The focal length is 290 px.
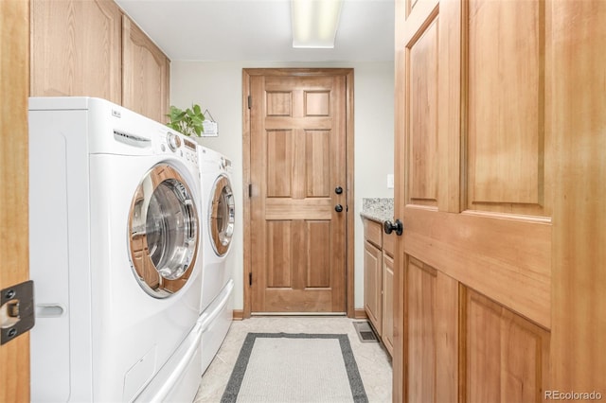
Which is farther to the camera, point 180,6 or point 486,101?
point 180,6

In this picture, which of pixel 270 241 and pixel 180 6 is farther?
pixel 270 241

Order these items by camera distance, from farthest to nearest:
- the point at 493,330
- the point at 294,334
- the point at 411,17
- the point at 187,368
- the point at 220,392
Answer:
the point at 294,334
the point at 220,392
the point at 187,368
the point at 411,17
the point at 493,330

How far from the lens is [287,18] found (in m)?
1.93

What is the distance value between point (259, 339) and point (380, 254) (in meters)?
1.08

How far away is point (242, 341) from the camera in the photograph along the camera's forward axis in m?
2.14

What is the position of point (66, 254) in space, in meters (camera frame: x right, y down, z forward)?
(-0.67, 0.15, 0.84)

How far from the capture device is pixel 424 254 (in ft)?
2.97

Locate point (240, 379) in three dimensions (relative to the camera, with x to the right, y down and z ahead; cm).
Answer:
(-36, 103, 170)

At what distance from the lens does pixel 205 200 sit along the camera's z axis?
1658mm

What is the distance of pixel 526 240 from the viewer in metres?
0.50

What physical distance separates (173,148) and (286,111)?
4.95ft

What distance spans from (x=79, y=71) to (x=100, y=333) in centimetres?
141

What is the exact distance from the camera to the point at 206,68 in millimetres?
2539

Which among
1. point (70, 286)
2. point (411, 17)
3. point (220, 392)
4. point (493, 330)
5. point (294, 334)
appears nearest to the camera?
point (493, 330)

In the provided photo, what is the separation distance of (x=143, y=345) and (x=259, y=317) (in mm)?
1652

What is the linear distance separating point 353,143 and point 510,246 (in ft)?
6.83

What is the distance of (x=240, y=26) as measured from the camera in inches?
79.7

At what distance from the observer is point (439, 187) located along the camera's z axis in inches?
31.9

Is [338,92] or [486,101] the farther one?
[338,92]

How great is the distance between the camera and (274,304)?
256 centimetres

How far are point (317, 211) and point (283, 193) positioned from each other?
13.2 inches

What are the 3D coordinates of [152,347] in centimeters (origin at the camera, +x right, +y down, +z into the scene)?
(-53, 52, 104)
